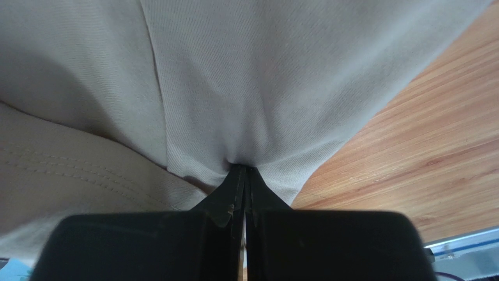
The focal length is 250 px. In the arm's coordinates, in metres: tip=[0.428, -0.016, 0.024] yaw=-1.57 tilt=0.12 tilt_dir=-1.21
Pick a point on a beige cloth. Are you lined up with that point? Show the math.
Beige cloth: pixel (217, 83)
Spot straight below the gripper: (243, 160)
Gap right in the picture ~ -0.011 m
Gap up in the picture ~ 0.059 m
Picture right, in the arm's axes = (cos(yaw), sin(yaw)) = (cos(-1.57), sin(-1.57)) = (0.001, -1.000)
Picture up, in the arm's axes = (-sin(yaw), cos(yaw)) = (1.000, 0.001)
Move = gap right * picture right + gap up * picture up = -0.011 * (0.001, -1.000) + 0.059 * (1.000, 0.001) = (0.059, 0.011) m
New position = tip + move = (0.428, -0.016) + (0.059, 0.011) = (0.487, -0.005) m
Length of the move = sqrt(0.059**2 + 0.011**2) = 0.060 m
Lined up (within 0.02 m)? 0.060 >= 0.02, so no
